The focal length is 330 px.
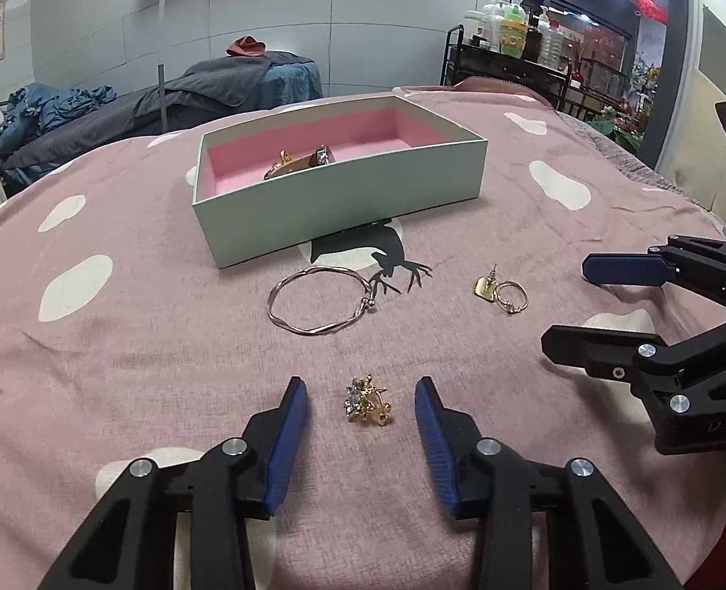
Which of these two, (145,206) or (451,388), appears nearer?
(451,388)

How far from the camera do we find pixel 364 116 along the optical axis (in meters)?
0.30

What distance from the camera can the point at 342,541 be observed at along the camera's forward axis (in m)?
0.08

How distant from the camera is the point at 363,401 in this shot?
0.12 m

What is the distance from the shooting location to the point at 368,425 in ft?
0.38

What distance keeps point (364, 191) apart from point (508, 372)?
0.439ft

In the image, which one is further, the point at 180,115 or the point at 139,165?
the point at 180,115

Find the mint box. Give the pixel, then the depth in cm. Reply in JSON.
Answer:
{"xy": [350, 203], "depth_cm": 19.8}

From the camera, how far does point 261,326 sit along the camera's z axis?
0.499 feet

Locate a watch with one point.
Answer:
(302, 164)

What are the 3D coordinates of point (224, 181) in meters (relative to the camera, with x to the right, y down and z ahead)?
(-0.130, -0.108, 0.274)

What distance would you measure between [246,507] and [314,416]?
0.06 metres

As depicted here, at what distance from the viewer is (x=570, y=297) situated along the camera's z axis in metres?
0.16

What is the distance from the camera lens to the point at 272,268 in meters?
0.19

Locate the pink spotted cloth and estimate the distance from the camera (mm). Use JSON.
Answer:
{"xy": [122, 362], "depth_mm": 126}

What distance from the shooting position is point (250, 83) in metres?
0.70

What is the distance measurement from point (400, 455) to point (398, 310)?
0.239 feet

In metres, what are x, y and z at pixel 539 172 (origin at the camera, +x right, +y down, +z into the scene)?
(0.167, -0.117, 0.260)

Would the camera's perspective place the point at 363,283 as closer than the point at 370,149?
Yes

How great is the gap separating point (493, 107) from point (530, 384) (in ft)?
1.49
